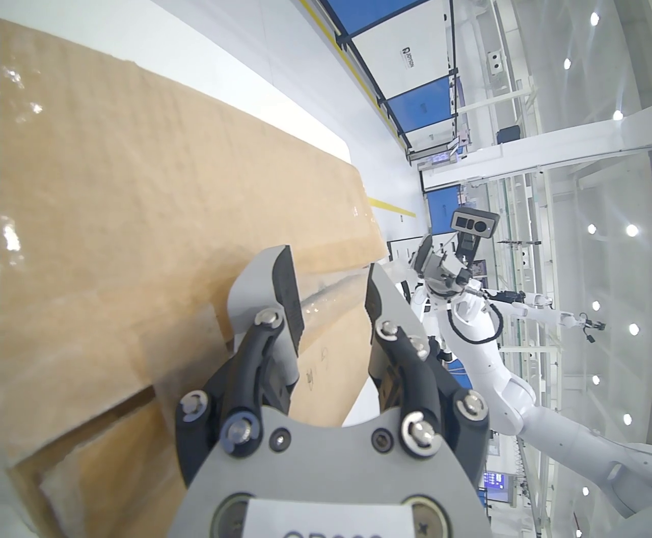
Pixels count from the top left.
What's the camera depth reading for the spot at <532, 373> in meters? No need to be exact.
6.1 m
What's the camera depth reading for the spot at <464, 56> in meters? No need to be exact.
5.0 m
What's the camera depth reading for the spot at <307, 18> in meters? No need to be exact.
1.9 m
What's the camera depth reading for the spot at <512, 266> in meters? No need to be exact.
6.2 m
What's the camera depth reading for the spot at <424, 214> in meters? No need to be exact.
6.4 m
Find which of the spot at <114, 86> and the spot at <466, 442> lies farther from the camera.
the spot at <114, 86>
